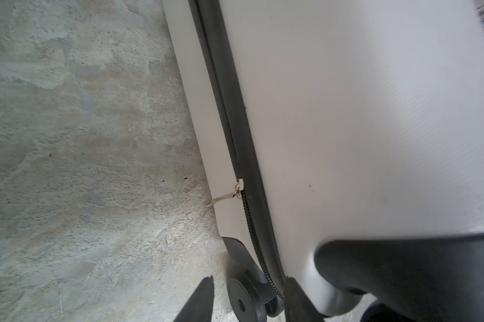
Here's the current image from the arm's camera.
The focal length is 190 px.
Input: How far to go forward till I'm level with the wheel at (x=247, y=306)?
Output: Close to 5.0 centimetres.
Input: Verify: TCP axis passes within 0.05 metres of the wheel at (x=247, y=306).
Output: No
